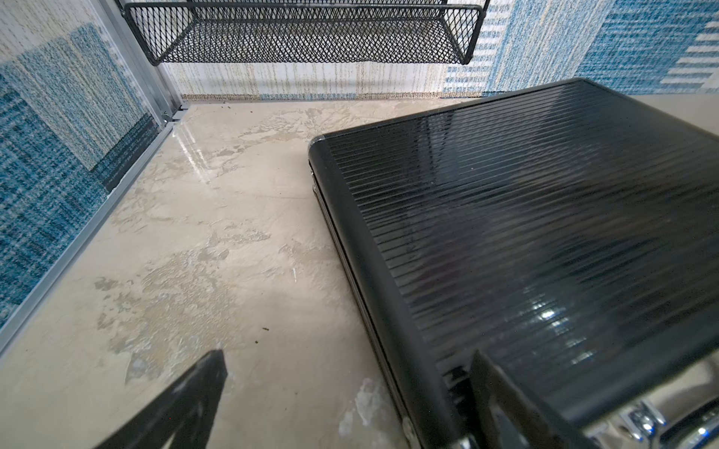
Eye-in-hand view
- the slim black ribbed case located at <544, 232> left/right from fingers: 11 centimetres to the right
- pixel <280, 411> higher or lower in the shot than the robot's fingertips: lower
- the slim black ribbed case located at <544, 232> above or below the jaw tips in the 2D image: above
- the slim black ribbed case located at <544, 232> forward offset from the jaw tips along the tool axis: 6 centimetres
